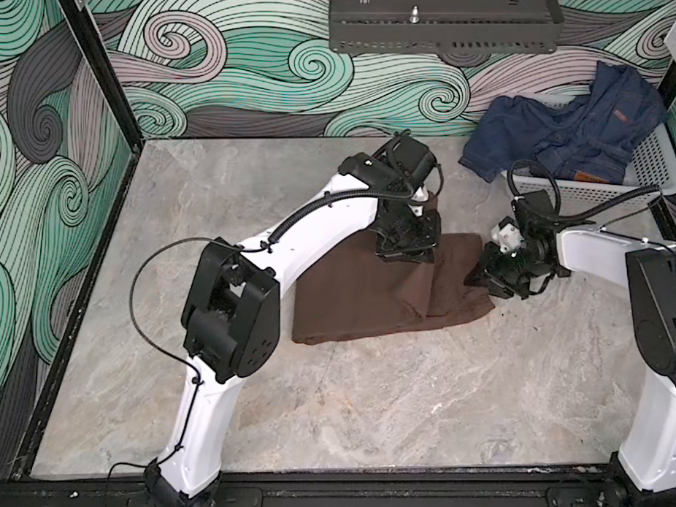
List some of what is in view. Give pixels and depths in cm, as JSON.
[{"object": "navy blue trousers", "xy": [621, 104], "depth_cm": 114.2}, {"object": "black base rail", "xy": [18, 506], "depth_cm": 76.2}]
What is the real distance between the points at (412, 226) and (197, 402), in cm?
36.8
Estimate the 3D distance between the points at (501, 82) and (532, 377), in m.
0.632
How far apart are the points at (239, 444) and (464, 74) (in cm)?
84.5
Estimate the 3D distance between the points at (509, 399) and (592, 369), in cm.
15.5
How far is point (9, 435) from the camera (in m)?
0.841
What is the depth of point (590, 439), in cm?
82.7
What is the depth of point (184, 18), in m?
1.050
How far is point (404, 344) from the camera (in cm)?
92.7
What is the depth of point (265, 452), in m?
0.811
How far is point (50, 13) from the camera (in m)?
0.969
